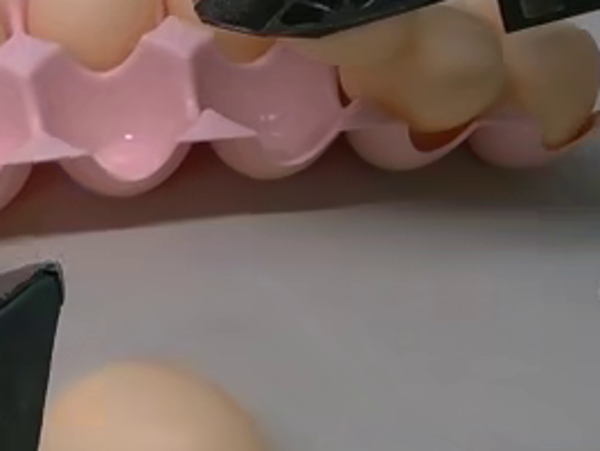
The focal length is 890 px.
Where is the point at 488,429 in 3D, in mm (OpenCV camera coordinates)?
(47, 51, 222)

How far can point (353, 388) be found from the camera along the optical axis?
225 mm

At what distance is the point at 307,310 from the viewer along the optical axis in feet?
0.797

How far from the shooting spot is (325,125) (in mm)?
256

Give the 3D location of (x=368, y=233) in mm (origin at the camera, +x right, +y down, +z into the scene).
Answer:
(20, 2, 269)

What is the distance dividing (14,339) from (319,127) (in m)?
0.180

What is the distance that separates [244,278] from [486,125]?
8.8cm

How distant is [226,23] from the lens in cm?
21.5

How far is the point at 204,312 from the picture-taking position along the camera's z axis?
0.776ft

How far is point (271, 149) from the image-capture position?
0.250 metres

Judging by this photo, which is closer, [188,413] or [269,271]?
[188,413]

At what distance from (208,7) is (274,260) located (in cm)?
7.6

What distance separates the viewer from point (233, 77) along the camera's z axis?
27.5cm

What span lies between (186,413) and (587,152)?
0.201m

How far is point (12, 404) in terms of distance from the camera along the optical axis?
8.1 centimetres

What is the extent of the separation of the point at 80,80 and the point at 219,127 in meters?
0.051

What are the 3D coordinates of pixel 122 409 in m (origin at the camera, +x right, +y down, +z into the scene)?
(-0.034, 0.036, 0.170)

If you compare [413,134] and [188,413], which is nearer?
[188,413]

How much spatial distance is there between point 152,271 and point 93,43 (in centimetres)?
7.3

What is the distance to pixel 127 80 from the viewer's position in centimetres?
26.5
